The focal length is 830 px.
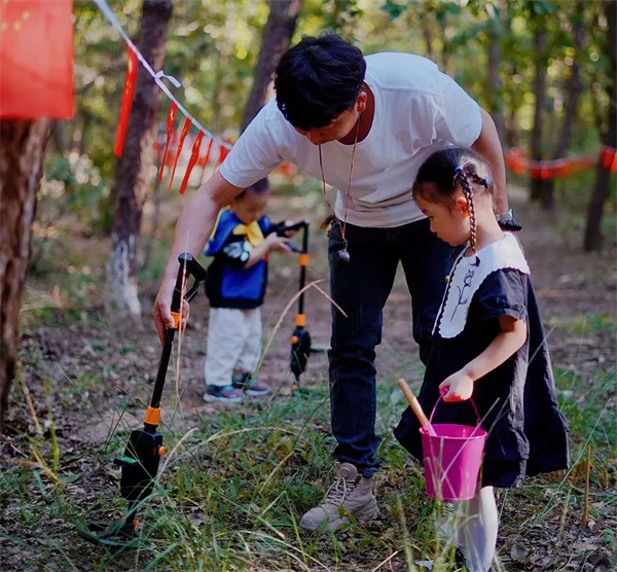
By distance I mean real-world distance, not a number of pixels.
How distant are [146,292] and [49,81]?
17.4 ft

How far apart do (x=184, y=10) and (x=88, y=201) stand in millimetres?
6785

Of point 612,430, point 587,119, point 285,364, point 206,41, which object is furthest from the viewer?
point 587,119

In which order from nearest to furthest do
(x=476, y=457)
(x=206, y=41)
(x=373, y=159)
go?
1. (x=476, y=457)
2. (x=373, y=159)
3. (x=206, y=41)

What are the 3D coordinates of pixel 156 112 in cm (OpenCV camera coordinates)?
(-113, -129, 616)

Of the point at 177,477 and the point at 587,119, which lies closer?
the point at 177,477

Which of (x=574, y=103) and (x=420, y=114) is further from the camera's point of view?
(x=574, y=103)

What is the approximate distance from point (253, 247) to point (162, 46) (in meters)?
1.95

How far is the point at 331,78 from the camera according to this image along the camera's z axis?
2.38 metres

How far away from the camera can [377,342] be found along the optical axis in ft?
10.1

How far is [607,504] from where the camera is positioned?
126 inches

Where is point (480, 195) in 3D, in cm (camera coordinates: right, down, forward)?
(52, -27, 249)

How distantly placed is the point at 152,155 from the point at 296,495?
3.74m

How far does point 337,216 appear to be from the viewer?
303 centimetres

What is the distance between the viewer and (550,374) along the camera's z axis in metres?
2.63

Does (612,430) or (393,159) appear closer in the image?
(393,159)

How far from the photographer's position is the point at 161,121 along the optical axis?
13211 millimetres

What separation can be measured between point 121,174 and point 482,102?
623cm

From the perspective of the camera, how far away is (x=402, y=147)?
2752mm

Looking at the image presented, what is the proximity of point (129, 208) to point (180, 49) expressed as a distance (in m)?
5.63

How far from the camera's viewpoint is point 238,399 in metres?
4.59

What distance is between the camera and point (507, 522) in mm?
3047

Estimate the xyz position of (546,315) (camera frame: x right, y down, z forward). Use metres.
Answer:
(2.12, 0.26, 7.39)
